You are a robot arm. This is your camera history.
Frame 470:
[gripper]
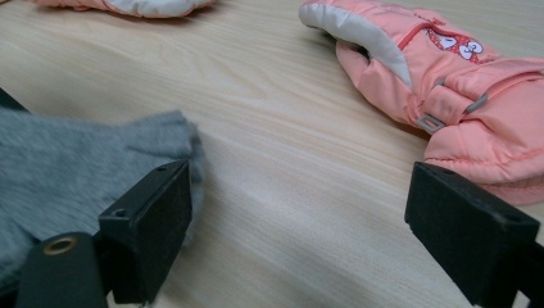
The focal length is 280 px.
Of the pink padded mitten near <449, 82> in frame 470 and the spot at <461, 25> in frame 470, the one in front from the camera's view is the pink padded mitten near <449, 82> in frame 470.
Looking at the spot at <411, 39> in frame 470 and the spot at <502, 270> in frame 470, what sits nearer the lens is the spot at <502, 270> in frame 470.
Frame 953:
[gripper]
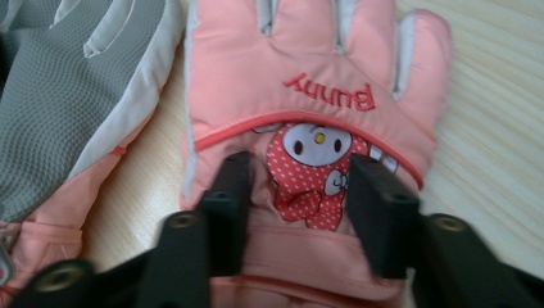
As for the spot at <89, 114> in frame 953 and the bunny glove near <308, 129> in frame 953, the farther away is the spot at <89, 114> in frame 953.
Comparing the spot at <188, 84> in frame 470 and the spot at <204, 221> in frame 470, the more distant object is the spot at <188, 84> in frame 470.
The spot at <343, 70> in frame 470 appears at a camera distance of 22.4 cm.
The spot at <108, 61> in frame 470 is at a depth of 24.0 cm.
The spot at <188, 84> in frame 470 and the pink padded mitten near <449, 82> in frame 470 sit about 17.6 cm from each other.
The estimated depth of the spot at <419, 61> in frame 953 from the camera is 10.5 cm.
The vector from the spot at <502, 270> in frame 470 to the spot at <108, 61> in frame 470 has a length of 28.2 cm.
